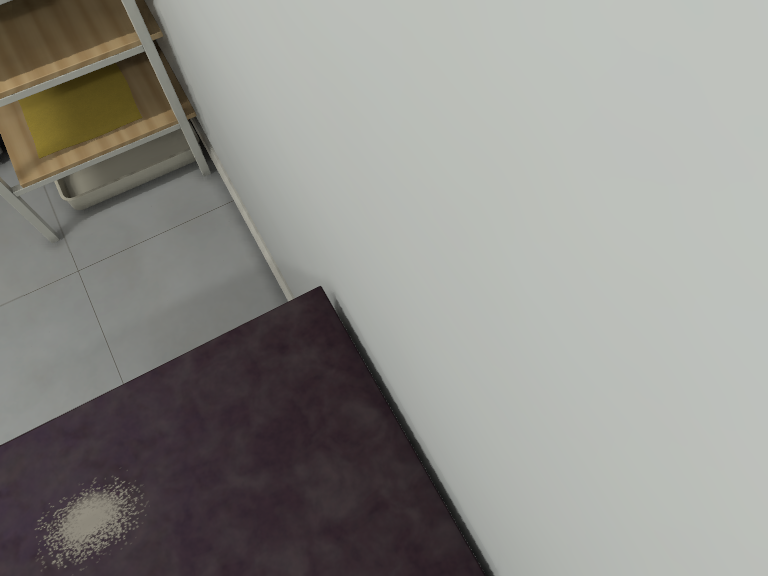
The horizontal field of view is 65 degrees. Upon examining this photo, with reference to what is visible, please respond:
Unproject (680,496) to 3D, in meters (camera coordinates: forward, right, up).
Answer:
(0.226, 0.110, -0.078)

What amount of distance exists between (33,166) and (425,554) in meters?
1.433

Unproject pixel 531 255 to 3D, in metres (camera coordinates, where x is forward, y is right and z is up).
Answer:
(0.245, 0.060, 0.013)

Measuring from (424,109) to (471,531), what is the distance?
1.935 ft

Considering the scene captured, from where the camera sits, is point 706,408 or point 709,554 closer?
point 706,408

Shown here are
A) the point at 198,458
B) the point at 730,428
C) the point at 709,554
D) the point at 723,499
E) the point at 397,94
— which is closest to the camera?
the point at 730,428

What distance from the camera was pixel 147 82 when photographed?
168.6 cm

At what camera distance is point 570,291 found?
9.03 inches

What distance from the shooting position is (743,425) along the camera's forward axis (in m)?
0.174

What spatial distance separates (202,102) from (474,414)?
1.171 metres

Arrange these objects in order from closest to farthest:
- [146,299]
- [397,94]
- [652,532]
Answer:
[652,532], [397,94], [146,299]

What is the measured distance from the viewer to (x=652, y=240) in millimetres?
172

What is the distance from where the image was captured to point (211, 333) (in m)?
1.680

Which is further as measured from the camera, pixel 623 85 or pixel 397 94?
pixel 397 94

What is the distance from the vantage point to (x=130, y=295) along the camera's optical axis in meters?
1.723

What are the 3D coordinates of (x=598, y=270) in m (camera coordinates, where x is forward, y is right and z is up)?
(0.205, 0.072, 0.006)

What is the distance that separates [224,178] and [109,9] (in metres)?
0.519

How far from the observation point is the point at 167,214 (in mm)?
1829

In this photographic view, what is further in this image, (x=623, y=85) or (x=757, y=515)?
(x=757, y=515)

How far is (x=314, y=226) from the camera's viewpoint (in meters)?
0.729

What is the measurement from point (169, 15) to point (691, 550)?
121.0cm

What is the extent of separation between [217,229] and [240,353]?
1082mm

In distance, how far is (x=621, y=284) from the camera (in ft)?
0.644
